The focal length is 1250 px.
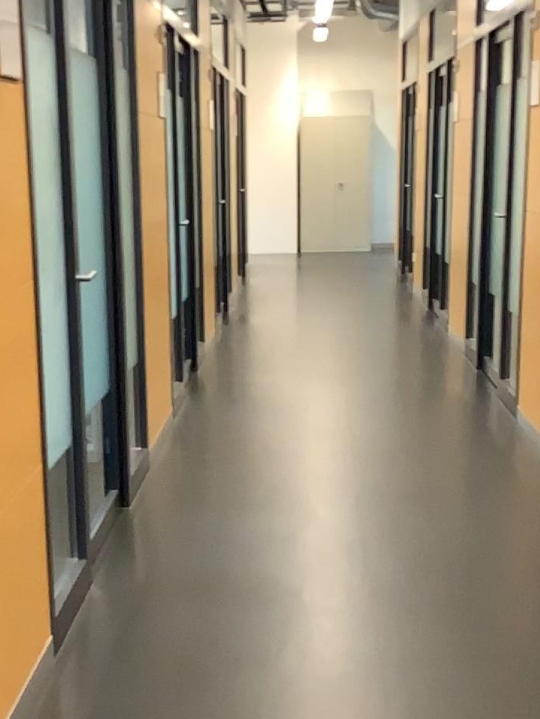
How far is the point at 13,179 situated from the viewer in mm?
2910

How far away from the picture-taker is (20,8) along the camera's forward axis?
3231mm

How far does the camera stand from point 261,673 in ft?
11.1

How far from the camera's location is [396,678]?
11.0 feet

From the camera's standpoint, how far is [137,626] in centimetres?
376

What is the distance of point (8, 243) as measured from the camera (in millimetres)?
2876

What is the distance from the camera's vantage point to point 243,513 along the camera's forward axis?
4908 millimetres

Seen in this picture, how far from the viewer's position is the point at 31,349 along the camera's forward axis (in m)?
3.19

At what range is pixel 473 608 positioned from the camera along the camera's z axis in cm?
386
